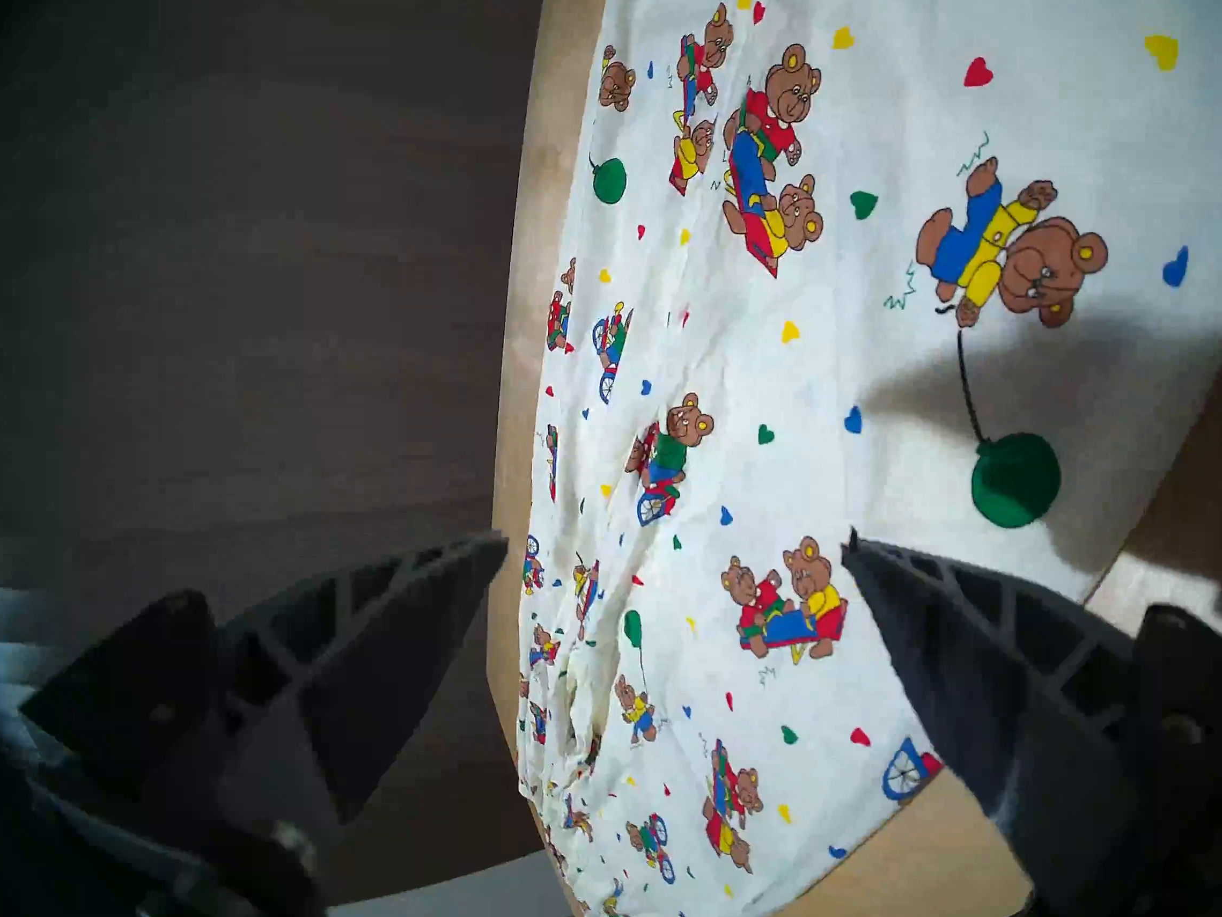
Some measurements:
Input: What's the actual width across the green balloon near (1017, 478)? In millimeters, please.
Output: ~24 mm.
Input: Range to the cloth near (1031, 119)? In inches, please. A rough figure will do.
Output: ~5 in.
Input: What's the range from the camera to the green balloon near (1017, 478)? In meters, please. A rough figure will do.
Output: ~0.14 m.
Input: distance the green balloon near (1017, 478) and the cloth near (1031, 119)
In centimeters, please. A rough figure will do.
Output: ~10 cm.
